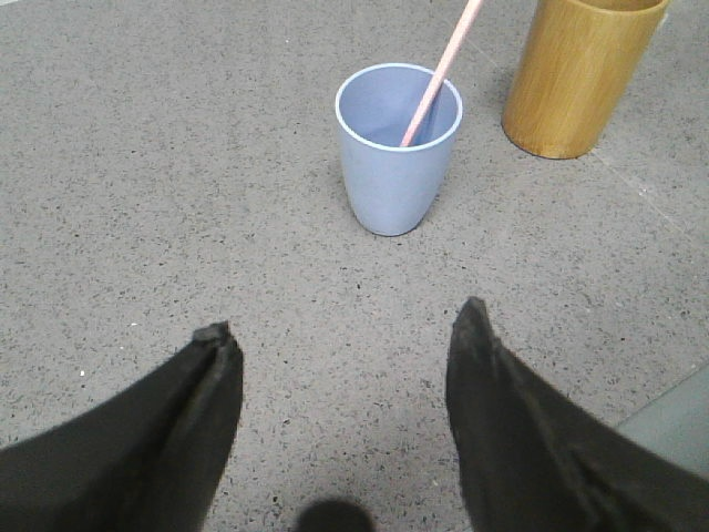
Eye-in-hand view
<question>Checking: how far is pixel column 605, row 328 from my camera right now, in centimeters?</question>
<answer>36.3</answer>
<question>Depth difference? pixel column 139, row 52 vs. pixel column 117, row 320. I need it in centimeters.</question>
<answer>16.4</answer>
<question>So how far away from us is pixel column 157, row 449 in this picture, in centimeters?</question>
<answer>7.6</answer>
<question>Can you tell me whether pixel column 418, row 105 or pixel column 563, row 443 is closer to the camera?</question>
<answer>pixel column 563, row 443</answer>
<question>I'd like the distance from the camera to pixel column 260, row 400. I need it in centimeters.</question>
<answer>33.4</answer>
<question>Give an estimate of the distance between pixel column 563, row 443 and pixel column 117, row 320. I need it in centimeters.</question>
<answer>34.6</answer>
